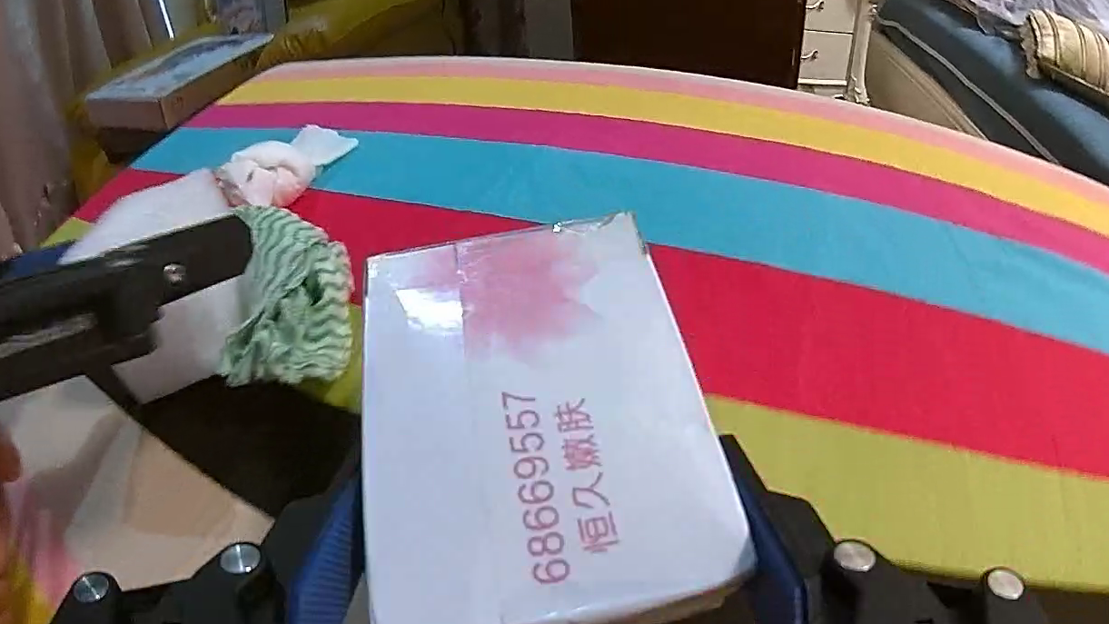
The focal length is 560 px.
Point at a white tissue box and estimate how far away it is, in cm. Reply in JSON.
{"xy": [548, 480], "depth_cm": 9.5}
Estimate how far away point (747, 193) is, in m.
0.243
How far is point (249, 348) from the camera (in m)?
0.163
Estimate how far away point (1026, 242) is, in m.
0.204
